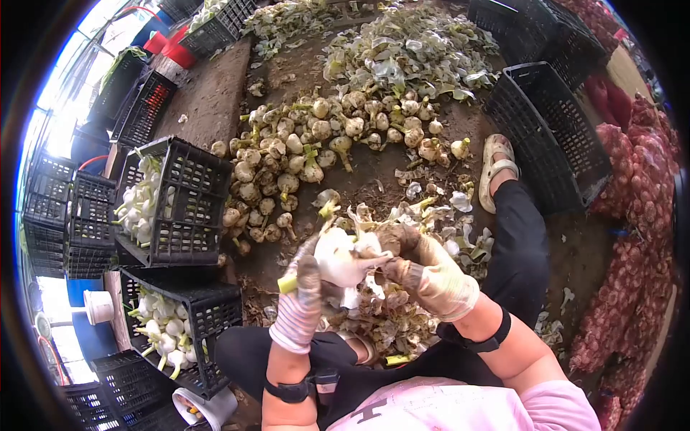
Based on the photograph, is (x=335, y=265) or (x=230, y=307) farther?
(x=230, y=307)

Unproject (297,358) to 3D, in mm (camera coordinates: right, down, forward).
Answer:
(-70, 171, 240)

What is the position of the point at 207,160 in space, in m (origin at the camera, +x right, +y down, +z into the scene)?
(-0.362, -0.160, 0.449)

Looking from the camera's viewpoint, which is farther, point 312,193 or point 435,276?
point 312,193

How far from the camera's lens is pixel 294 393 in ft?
0.74

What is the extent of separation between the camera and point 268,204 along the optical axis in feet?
2.10

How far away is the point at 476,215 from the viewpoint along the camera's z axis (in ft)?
1.91

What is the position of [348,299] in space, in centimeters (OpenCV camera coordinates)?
(-0.8, 17.8, 50.6)

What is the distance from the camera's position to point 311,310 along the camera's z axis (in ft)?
0.75

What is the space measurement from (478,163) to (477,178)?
5.4 centimetres

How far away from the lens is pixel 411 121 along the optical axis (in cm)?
58.1

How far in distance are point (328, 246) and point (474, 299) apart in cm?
17.4

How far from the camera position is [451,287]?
0.675 feet

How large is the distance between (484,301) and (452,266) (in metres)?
0.07

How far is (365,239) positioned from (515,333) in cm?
25.5

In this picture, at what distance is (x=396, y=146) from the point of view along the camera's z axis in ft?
2.10

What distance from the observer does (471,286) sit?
217mm

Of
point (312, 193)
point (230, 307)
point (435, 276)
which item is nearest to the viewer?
point (435, 276)

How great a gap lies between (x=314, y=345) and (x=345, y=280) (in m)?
0.28

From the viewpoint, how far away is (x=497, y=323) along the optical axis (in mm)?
211

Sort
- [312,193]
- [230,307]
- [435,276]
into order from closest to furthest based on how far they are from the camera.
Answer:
[435,276]
[230,307]
[312,193]

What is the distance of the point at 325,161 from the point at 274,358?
0.53m
